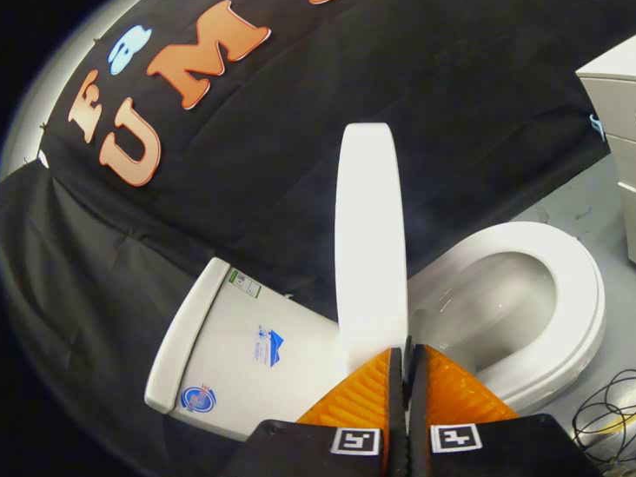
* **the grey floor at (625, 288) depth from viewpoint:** 35.3 centimeters
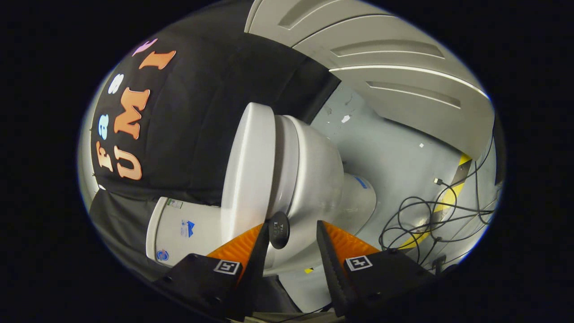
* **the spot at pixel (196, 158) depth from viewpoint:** 84.8 centimeters
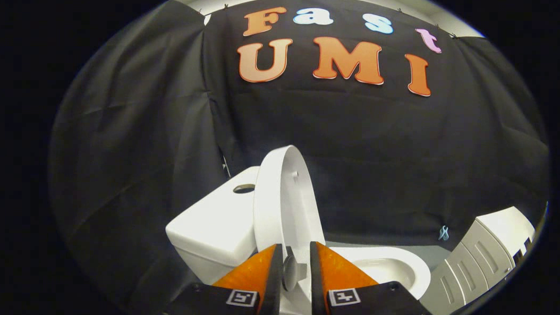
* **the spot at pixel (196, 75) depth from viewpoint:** 89.3 centimeters
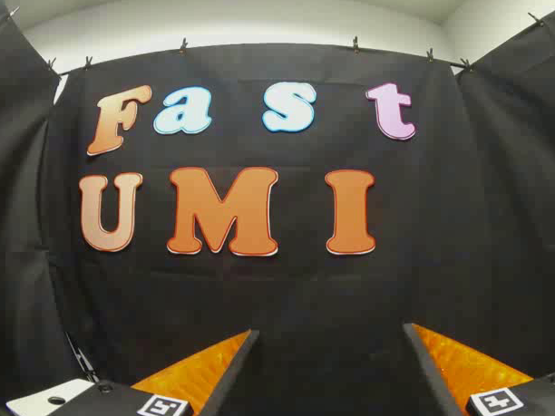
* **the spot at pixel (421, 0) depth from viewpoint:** 167.8 centimeters
